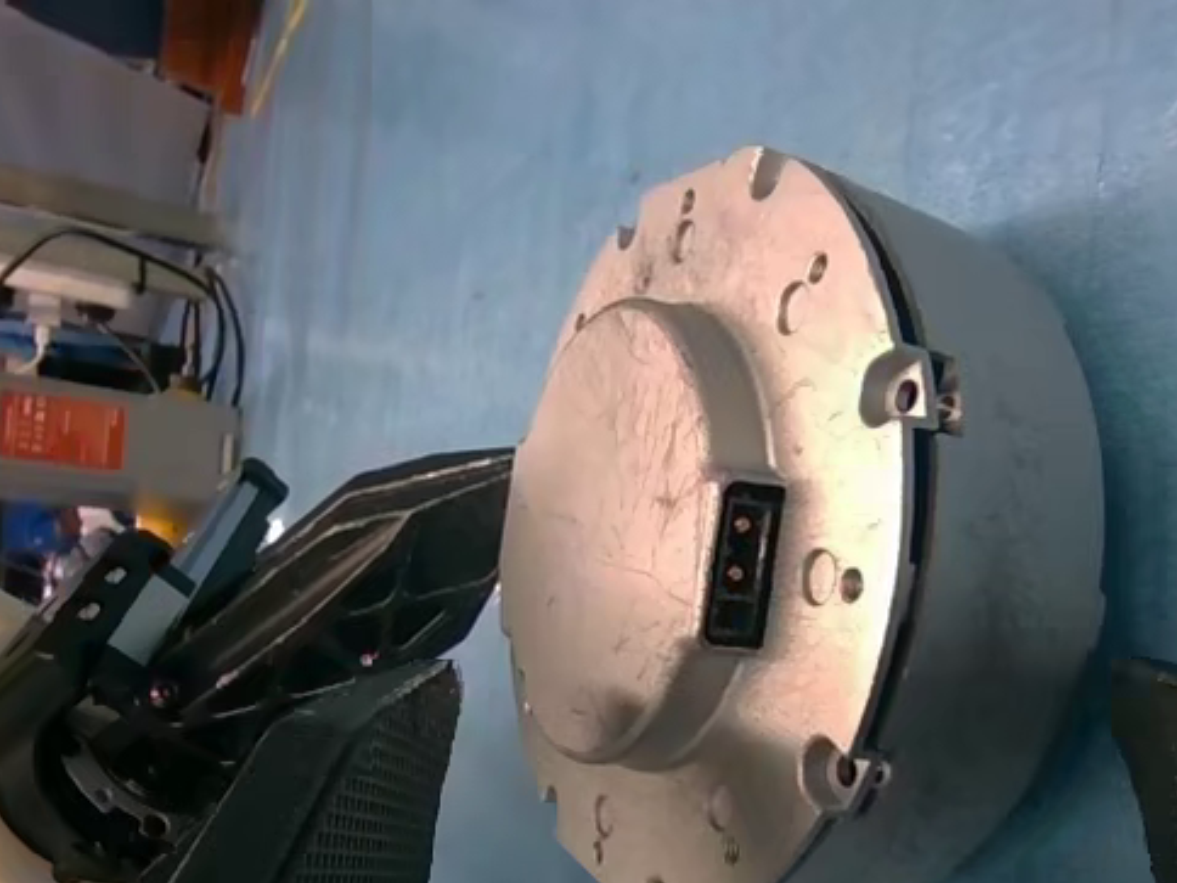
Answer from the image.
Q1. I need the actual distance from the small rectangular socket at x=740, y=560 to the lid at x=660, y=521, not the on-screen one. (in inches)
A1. 0.5 inches

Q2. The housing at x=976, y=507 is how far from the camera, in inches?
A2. 3.6 inches

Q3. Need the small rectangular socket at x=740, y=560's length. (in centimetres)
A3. 1.6 centimetres

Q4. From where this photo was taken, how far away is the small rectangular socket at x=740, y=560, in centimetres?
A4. 9.7 centimetres

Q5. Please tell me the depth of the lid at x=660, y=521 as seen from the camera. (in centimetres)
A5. 10.5 centimetres

